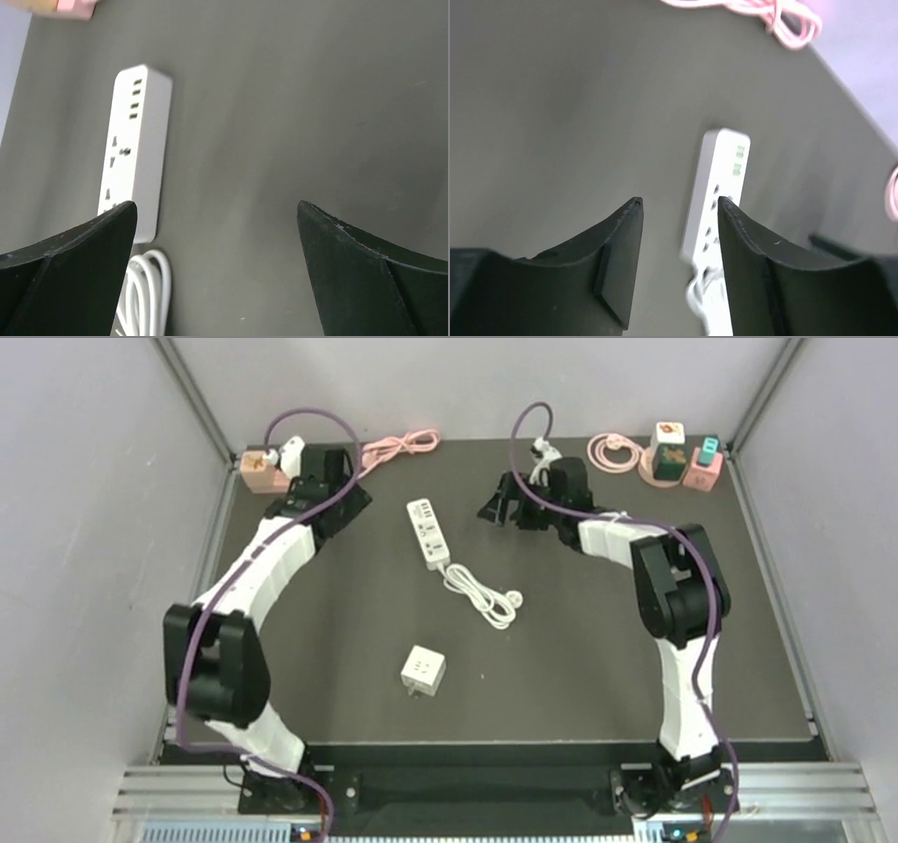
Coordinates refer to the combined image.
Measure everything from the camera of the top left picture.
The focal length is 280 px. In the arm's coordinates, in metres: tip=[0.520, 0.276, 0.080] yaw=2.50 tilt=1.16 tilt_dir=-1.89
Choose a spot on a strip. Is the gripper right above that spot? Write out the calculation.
Strip: at (136, 150)
Going straight down, the gripper lands at: (262, 211)
Offset right in the image ≈ -0.101 m
Offset up in the image ≈ 0.051 m
Image right, in the arm's axes = (cos(yaw), sin(yaw)) = (cos(2.50), sin(2.50)) = (-0.801, 0.598)
Image up, in the arm's axes = (-sin(yaw), cos(yaw)) = (-0.598, -0.801)
Move = offset right × image right + offset up × image up = -0.101 × (-0.801, 0.598) + 0.051 × (-0.598, -0.801) = (0.050, -0.101) m
Target = tip + move = (0.520, 0.276) + (0.050, -0.101) = (0.570, 0.175) m
Distance to move = √(0.050² + (-0.101)²) = 0.113 m
Lined up (within 0.02 m)? 0.113 ≥ 0.02, so no
